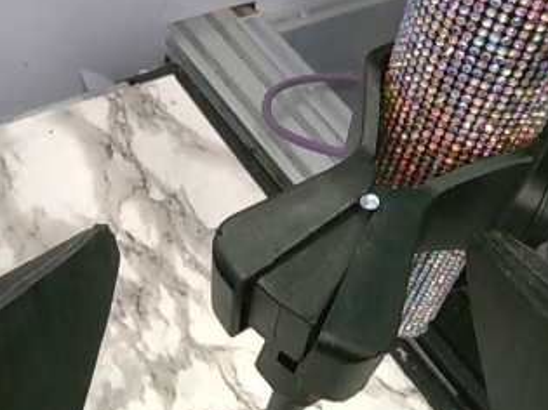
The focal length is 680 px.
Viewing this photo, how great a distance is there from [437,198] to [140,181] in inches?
15.13

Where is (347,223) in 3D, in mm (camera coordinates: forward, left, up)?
(134, -15, -3)

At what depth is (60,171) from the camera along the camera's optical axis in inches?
19.34

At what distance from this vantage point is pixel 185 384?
1.339ft

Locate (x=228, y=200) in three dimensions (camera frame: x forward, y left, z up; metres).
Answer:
(0.498, 0.032, 0.004)

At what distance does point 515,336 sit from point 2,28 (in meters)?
0.483

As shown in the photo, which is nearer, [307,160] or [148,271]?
[148,271]

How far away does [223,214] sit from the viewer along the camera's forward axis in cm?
49.0

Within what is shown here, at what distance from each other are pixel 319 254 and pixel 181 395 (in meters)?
0.298

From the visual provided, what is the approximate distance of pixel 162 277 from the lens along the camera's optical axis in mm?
451

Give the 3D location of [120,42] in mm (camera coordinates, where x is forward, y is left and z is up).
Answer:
(580, 129, 138)

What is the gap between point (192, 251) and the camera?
1.531ft

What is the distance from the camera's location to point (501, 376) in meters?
0.121

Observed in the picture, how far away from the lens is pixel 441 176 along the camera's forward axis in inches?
5.38

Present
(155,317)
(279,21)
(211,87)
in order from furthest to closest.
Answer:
(279,21), (211,87), (155,317)

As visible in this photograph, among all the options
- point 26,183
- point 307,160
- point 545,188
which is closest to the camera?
point 545,188

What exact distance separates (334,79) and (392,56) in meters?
0.455

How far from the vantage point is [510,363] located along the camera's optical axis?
0.115 metres

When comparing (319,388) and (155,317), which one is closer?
(319,388)

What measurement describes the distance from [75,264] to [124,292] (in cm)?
32.2

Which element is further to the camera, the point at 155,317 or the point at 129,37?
the point at 129,37

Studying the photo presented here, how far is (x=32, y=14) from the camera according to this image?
1.670ft

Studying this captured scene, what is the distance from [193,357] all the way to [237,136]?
19.1 centimetres
